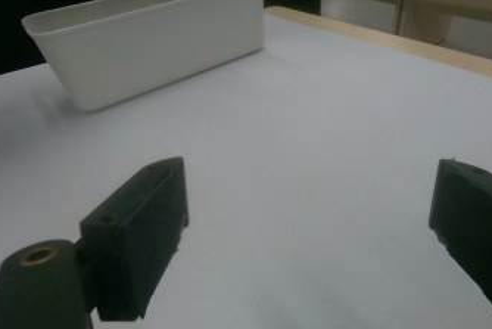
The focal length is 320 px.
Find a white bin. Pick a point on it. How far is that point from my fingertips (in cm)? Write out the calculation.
Where the fingertips would meet: pixel (304, 172), depth ≈ 11.2 cm
White bin: pixel (123, 43), depth ≈ 34.8 cm
Forward = object depth - fingertip depth = 34.8 - 11.2 = 23.6 cm
Right of the fingertips ≈ -18.0 cm
Down from the fingertips ≈ -12.6 cm
Straight-line distance = √(forward² + right² + down²) = √(23.6² + (-18.0)² + (-12.6)²) = 32.2 cm
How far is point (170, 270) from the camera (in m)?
0.207
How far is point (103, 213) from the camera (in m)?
0.065
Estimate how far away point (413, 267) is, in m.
0.197
